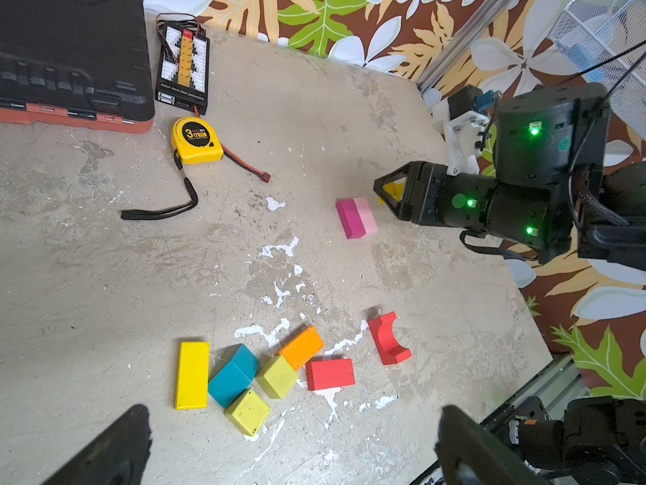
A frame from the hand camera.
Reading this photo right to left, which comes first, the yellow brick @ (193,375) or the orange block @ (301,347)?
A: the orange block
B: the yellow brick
A
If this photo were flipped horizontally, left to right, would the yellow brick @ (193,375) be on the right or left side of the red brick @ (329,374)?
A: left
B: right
B
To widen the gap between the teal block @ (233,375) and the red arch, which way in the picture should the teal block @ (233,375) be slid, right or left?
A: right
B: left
B
